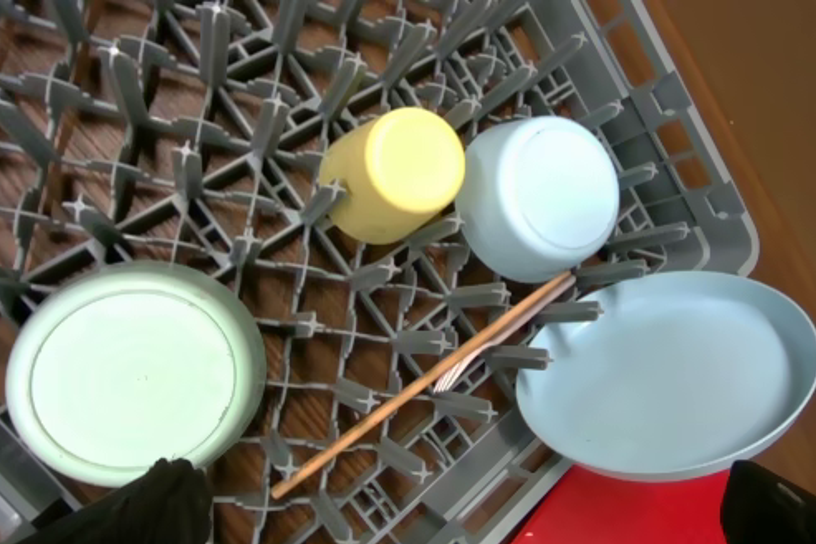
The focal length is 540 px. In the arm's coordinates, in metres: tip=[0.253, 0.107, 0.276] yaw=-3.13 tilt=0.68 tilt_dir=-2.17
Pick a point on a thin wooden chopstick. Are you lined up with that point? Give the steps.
Thin wooden chopstick: at (338, 445)
Spot straight below the gripper: (280, 382)
Error right in the picture ≈ 0.032 m
Error up in the picture ≈ -0.036 m
Picture right, in the arm's axes = (cos(yaw), sin(yaw)) = (cos(-3.13), sin(-3.13)) = (-1.000, -0.012)
Picture up, in the arm's axes = (-sin(yaw), cos(yaw)) = (0.012, -1.000)
Move = error right × picture right + error up × picture up = 0.032 × (-1.000, -0.012) + (-0.036) × (0.012, -1.000) = (-0.032, 0.036) m
New position = tip + move = (0.253, 0.107) + (-0.032, 0.036) = (0.221, 0.143) m
Length of the move = √((-0.032)² + 0.036²) = 0.048 m
Lined up (within 0.02 m)? 0.048 ≥ 0.02, so no
